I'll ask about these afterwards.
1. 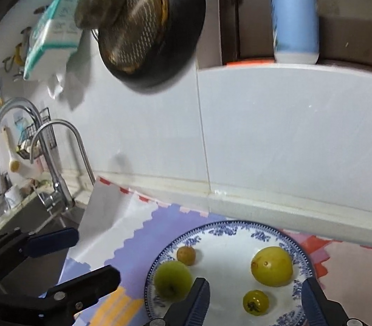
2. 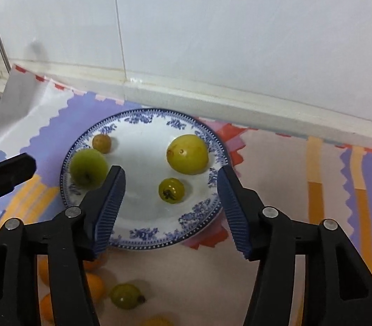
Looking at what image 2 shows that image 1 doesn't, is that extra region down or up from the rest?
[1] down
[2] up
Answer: 1
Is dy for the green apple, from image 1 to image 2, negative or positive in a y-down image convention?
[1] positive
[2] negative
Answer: 2
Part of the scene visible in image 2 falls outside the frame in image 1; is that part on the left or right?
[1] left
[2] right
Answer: 2
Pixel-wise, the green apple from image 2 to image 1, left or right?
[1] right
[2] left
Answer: 1
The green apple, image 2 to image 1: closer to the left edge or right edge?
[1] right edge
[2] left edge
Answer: 1
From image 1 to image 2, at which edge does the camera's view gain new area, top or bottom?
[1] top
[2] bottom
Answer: 2
